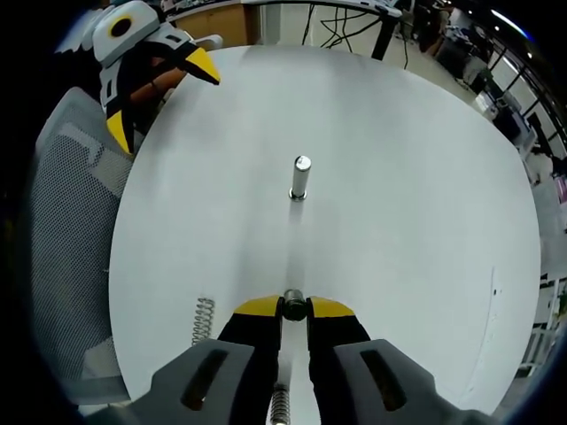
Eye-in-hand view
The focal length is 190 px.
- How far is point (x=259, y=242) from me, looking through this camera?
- 16.6 cm.
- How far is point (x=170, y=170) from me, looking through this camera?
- 18.4 cm.
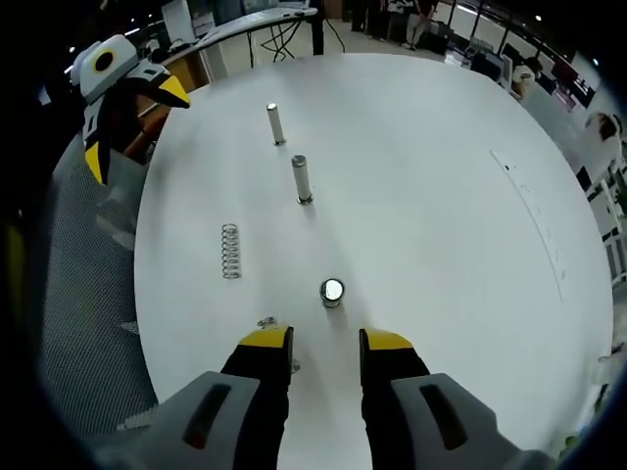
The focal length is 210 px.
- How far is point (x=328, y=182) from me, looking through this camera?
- 21.7 cm.
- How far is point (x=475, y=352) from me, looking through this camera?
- 14.1 cm.
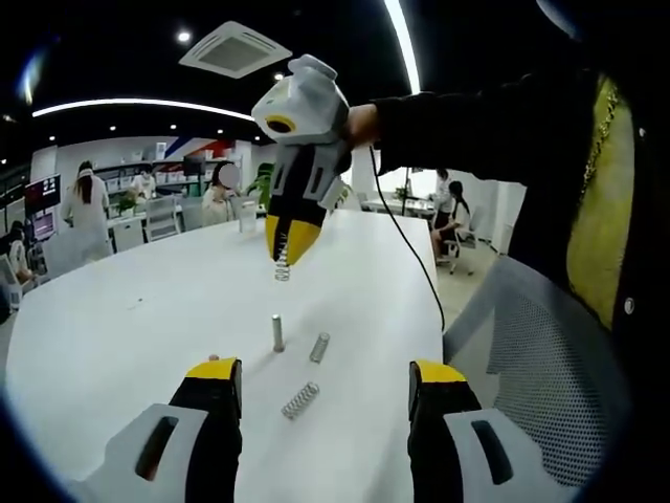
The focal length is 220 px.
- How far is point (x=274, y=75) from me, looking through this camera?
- 281.4 cm.
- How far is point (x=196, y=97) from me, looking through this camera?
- 284.2 cm.
